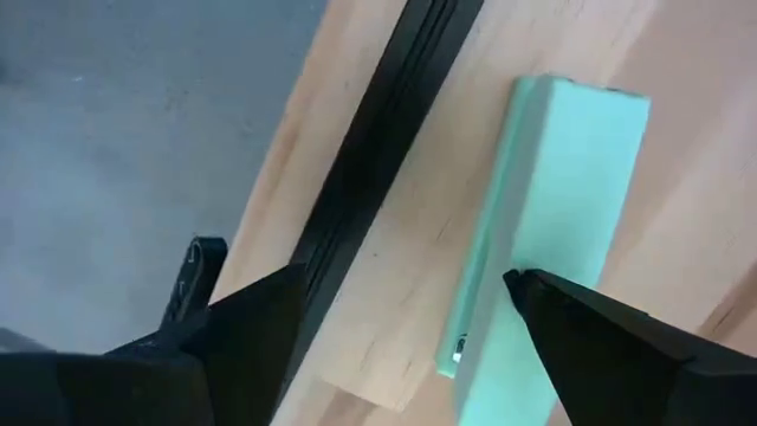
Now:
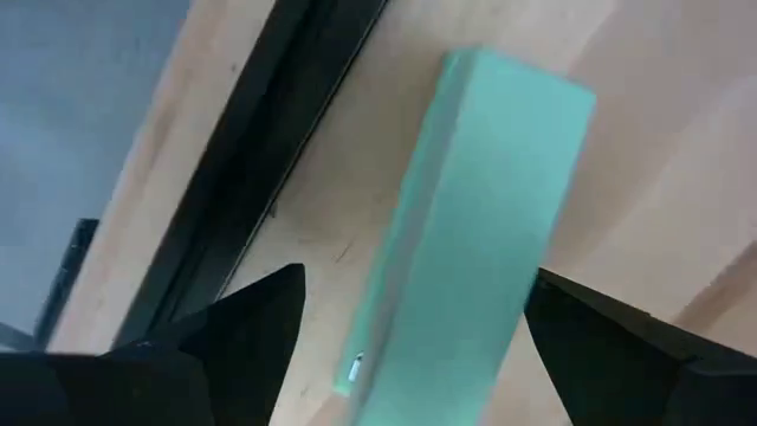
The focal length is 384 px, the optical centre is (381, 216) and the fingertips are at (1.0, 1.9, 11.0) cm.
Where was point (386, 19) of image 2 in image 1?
[458, 58]
